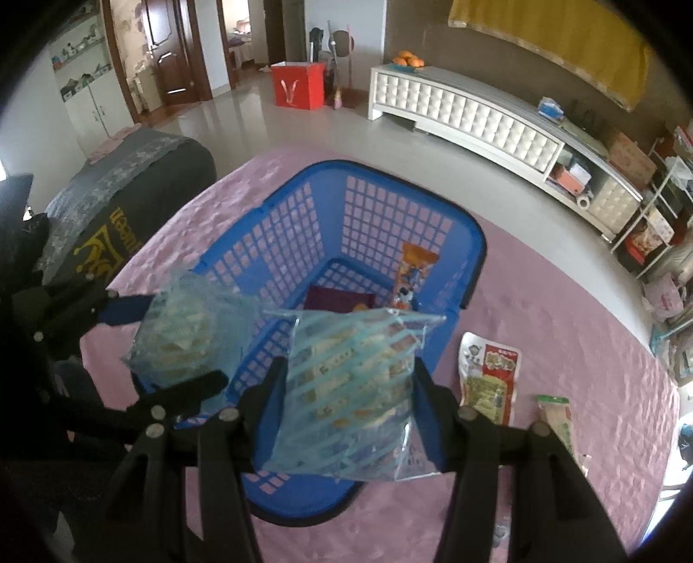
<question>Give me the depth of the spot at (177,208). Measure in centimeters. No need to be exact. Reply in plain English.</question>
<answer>The range from the camera to the spot at (177,208) is 58 centimeters.</answer>
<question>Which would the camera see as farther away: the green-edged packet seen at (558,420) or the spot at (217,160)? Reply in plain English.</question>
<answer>Of the green-edged packet seen at (558,420) and the spot at (217,160), the one with the larger depth is the spot at (217,160).</answer>
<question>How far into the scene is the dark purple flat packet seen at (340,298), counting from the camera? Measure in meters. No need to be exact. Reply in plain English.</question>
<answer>The distance from the camera to the dark purple flat packet seen at (340,298) is 0.29 meters.</answer>
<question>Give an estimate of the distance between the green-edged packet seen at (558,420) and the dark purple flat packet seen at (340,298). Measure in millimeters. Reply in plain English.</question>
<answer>The segment joining the green-edged packet seen at (558,420) and the dark purple flat packet seen at (340,298) has a length of 313 millimeters.</answer>
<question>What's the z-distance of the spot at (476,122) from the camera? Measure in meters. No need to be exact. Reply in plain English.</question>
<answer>The spot at (476,122) appears at a camera distance of 1.07 meters.</answer>
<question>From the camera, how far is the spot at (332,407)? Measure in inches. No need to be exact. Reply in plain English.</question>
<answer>The distance between the lens and the spot at (332,407) is 4 inches.</answer>
